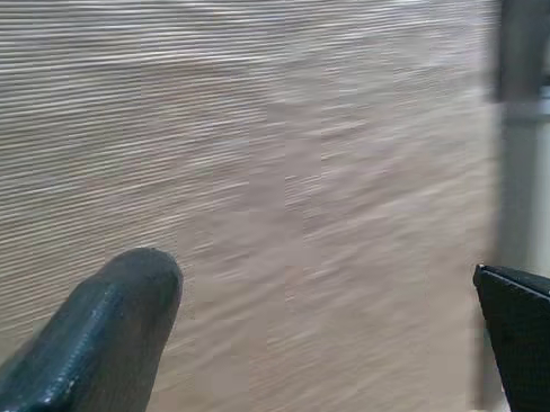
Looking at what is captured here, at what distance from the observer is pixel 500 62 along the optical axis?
29.2cm

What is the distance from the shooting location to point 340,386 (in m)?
0.259

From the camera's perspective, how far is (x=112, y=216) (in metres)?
0.170

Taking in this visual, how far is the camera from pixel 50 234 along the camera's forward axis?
0.524ft

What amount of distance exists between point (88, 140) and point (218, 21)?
0.066m

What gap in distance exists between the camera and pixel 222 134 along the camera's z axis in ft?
0.619

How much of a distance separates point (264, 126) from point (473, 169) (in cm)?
16.5

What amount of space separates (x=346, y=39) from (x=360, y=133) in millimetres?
44

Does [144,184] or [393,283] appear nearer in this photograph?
[144,184]

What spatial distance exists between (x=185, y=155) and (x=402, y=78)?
12.7cm

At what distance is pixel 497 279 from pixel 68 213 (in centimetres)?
13.7

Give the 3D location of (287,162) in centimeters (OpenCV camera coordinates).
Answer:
(0.6, -1.9, 21.0)

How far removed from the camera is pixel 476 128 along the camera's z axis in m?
0.289

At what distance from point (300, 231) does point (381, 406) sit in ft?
0.472

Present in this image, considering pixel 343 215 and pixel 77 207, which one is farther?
pixel 343 215

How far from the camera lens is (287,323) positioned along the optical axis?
228mm

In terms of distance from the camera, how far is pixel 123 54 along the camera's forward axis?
16.2cm

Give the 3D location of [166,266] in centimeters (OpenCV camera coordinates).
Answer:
(-2.2, 1.2, 9.4)

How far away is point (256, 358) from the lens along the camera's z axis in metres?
0.221

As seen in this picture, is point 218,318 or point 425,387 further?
point 425,387

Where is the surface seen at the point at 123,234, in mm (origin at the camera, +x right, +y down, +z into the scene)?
(-56, 11, 173)
